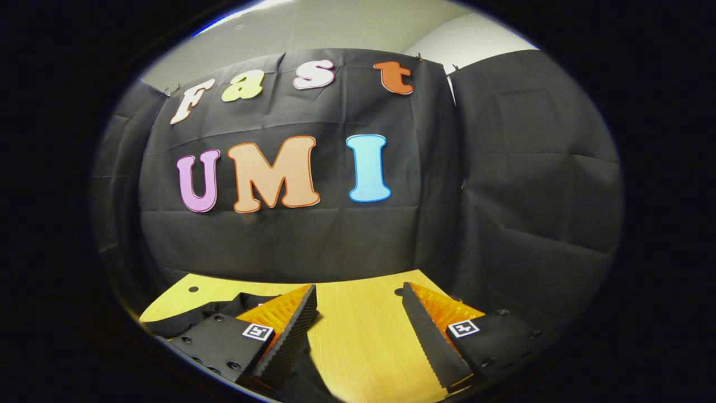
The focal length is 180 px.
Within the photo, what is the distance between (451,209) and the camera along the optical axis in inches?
30.87

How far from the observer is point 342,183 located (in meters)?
0.688

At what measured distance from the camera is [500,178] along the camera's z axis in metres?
0.590

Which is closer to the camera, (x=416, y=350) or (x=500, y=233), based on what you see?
(x=416, y=350)

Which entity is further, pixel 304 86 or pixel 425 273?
pixel 425 273

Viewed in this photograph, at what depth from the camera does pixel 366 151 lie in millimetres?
678

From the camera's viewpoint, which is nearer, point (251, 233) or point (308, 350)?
point (308, 350)

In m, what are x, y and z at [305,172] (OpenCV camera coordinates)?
(-0.175, -0.201, 0.660)

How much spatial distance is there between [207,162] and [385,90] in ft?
2.852

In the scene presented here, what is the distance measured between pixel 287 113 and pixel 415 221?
29.22 inches

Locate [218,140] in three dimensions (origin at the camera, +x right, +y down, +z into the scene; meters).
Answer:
(-0.590, -0.391, 0.581)

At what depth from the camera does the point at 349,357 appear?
295 millimetres

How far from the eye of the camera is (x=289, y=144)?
24.87 inches

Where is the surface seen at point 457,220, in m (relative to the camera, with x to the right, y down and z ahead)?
(0.527, 0.009, 0.822)

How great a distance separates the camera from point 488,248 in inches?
26.84

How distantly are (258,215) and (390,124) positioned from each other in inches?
26.90

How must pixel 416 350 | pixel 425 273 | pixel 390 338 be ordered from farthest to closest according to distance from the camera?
1. pixel 425 273
2. pixel 390 338
3. pixel 416 350

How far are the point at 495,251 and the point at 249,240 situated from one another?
107.2 cm

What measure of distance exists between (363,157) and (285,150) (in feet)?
1.005

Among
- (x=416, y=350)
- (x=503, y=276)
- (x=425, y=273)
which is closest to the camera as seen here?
(x=416, y=350)

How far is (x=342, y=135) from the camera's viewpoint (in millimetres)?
660

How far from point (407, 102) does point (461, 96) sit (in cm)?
36.2

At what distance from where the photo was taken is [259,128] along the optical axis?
1.985 feet
